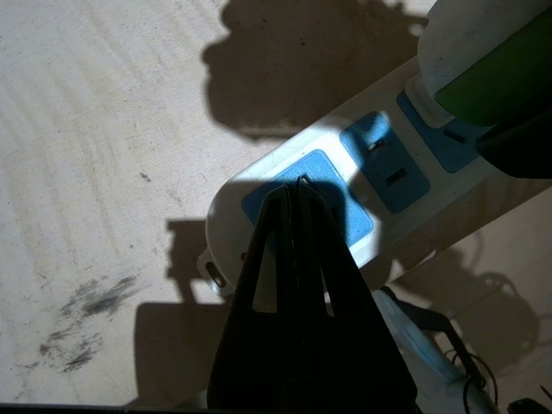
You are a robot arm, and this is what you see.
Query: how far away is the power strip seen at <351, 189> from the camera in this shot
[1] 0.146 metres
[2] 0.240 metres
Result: [1] 0.146 metres
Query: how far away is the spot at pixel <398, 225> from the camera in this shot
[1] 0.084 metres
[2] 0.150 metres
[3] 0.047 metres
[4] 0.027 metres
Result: [2] 0.150 metres
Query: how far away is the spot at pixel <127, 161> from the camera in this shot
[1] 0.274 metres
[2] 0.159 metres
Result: [2] 0.159 metres
